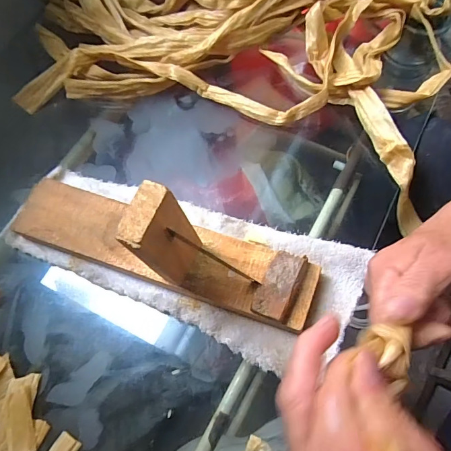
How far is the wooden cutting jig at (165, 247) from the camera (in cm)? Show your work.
Opposite edges: (31, 189), (315, 292)
True size: about 23.7 cm
Apparent size = sqrt((315 - 31)^2 + (292 - 189)^2) = 302 px
Focal length: about 390 px
Distance from the camera = focal length * true size / apparent size = 390 * 23.7 / 302 = 30.6 cm
